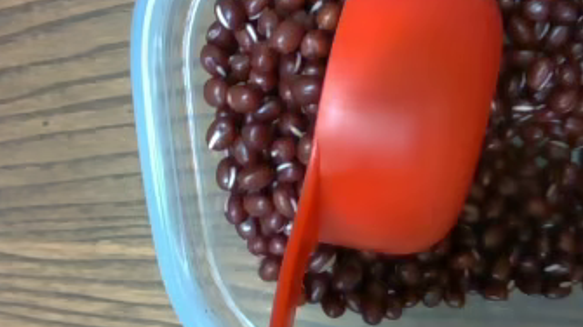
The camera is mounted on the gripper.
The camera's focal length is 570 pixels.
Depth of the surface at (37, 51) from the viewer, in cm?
20.3 cm.

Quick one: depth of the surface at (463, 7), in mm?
108 mm.

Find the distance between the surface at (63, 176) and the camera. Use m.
0.209 m.

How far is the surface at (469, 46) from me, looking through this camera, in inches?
4.2 in.

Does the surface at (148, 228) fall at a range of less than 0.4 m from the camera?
Yep.

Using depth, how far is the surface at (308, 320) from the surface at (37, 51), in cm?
13.6 cm.

